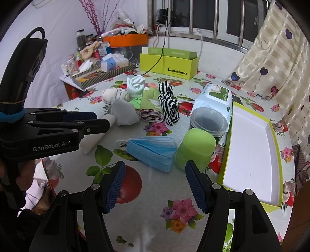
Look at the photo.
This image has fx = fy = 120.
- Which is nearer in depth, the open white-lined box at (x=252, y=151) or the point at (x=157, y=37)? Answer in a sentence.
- That's the open white-lined box at (x=252, y=151).
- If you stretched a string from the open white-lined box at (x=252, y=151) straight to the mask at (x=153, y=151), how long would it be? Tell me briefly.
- Roughly 230 millimetres in a straight line.
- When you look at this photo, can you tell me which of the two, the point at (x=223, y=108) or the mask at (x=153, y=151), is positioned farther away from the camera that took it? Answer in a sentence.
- The point at (x=223, y=108) is farther.
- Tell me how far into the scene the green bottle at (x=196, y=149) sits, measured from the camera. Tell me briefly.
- 148 millimetres from the camera.
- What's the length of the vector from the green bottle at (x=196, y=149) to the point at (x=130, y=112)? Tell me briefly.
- Around 154 millimetres, point to point.
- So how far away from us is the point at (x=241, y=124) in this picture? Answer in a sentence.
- I'd say 273 millimetres.
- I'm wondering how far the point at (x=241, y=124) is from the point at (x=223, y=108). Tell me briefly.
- Looks like 112 millimetres.
